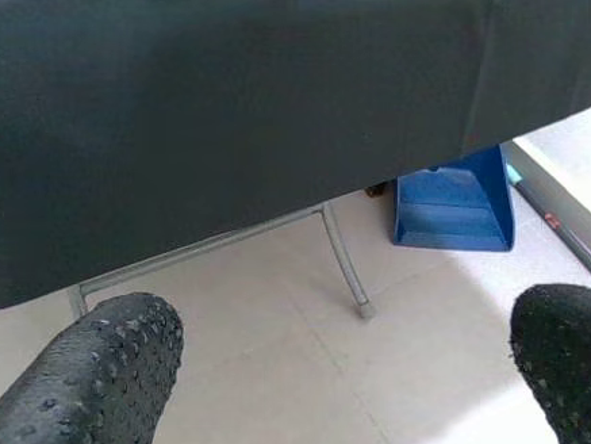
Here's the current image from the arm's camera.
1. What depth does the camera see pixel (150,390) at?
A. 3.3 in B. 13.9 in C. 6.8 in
A.
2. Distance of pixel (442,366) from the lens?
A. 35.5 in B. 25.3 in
A.
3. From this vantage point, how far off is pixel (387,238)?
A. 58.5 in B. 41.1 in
B.
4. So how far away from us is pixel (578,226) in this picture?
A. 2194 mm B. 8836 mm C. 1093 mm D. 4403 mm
C.
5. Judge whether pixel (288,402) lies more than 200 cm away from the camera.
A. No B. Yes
A.
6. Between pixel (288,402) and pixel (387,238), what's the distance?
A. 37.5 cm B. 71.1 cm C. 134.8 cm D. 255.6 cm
A.
